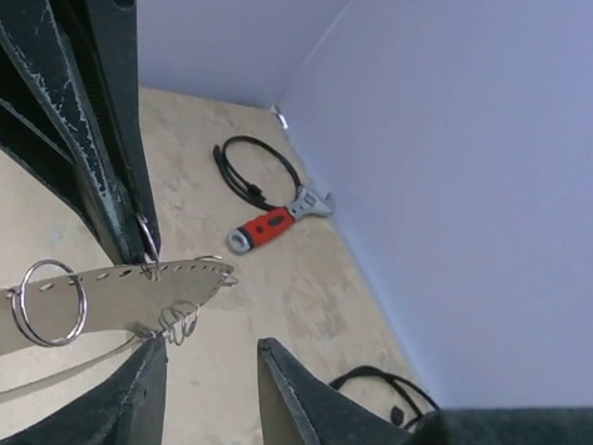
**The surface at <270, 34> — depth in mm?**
That's 893 mm.

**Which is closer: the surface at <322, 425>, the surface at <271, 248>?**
Looks like the surface at <322, 425>.

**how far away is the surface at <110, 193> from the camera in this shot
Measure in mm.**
It's roughly 158 mm from the lens.

